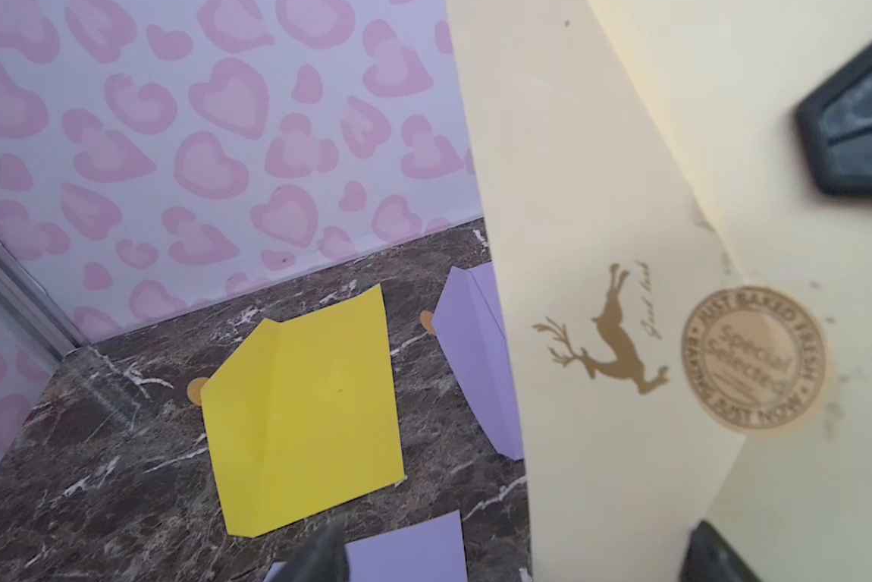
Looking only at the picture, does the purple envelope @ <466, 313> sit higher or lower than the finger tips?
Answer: higher
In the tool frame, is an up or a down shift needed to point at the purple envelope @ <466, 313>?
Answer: down
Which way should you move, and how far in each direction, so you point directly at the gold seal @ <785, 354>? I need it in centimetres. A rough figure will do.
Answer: 4 centimeters to the right, 4 centimeters up
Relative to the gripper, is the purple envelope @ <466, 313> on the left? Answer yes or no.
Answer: yes
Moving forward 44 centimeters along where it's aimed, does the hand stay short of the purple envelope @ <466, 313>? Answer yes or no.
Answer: no
